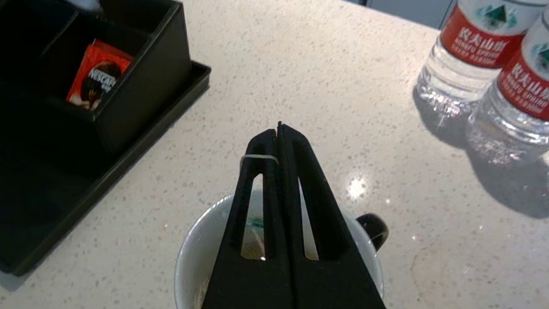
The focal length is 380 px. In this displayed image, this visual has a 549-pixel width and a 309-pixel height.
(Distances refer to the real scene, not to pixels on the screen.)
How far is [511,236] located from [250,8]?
1.189ft

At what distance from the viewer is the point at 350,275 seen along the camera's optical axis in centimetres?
7.7

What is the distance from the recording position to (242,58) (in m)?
0.406

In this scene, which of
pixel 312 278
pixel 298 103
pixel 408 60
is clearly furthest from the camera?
pixel 408 60

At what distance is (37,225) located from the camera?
26.7cm

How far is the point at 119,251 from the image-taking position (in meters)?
0.265

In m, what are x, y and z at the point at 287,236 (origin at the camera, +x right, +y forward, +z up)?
(0.003, 0.087, -0.019)

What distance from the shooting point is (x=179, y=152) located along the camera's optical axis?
0.324 meters

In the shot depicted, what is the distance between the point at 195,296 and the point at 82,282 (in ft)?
0.427

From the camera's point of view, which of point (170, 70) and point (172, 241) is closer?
point (172, 241)

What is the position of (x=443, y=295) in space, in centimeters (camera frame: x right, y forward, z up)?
(11.3, 26.0, -9.5)

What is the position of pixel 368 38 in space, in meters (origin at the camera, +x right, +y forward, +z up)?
(0.106, 0.439, 0.132)

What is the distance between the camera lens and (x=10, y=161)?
0.983ft

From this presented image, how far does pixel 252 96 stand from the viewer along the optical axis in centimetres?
37.0

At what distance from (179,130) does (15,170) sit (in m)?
0.140

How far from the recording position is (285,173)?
4.02 inches

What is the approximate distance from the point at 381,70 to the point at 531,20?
0.145m

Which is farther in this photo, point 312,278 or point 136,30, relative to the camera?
point 136,30

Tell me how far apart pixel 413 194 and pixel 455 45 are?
12.6cm

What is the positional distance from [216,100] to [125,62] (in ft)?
0.309

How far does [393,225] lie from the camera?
0.960 ft

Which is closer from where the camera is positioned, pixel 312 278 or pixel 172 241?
pixel 312 278

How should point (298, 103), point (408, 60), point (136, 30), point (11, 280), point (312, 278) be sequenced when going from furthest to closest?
point (408, 60) → point (298, 103) → point (136, 30) → point (11, 280) → point (312, 278)
